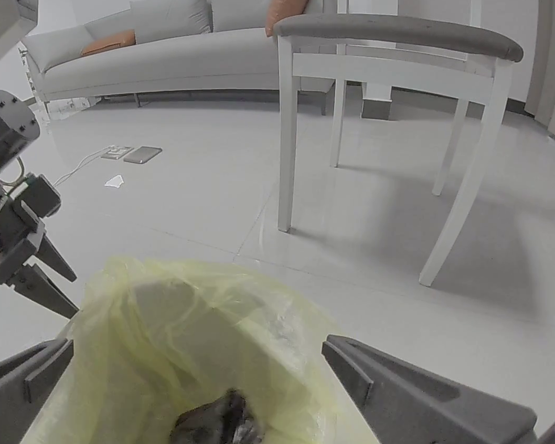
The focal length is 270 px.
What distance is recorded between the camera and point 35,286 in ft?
0.548

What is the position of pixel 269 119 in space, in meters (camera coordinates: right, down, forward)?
(-0.025, -0.499, 1.295)

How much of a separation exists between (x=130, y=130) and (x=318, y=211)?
1.105 metres

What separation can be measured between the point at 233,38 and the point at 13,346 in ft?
4.840

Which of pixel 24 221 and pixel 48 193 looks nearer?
pixel 24 221

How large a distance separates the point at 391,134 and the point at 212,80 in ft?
3.054

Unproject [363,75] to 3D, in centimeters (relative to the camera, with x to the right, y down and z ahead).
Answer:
(14.2, -21.8, 39.2)

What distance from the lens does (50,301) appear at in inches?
7.05

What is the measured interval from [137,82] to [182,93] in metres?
0.368

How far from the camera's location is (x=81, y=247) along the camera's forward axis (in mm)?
569

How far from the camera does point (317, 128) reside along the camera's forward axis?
119.1cm

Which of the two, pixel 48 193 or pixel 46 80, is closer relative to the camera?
pixel 48 193

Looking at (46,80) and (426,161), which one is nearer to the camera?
(426,161)

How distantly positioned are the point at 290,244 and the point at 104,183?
69.0cm

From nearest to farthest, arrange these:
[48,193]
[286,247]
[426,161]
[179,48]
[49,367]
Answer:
[49,367], [48,193], [286,247], [426,161], [179,48]

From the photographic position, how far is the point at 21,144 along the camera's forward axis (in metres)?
0.144

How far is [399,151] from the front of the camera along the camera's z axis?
101.7 centimetres

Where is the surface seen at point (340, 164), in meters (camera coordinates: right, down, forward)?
(0.216, -0.191, 0.929)

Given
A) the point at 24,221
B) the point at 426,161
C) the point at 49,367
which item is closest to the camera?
the point at 49,367

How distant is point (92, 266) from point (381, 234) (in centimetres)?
69.3

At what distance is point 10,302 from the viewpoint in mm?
408

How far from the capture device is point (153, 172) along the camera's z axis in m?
0.878

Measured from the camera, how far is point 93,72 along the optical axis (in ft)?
4.649
